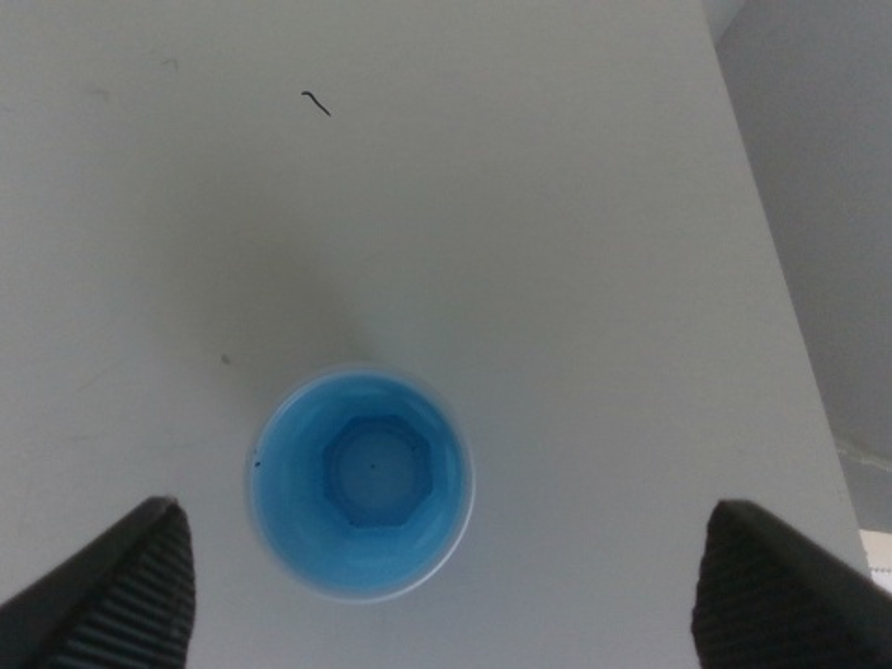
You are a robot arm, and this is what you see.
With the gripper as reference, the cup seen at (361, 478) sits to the left.
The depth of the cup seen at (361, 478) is 13.4 inches.
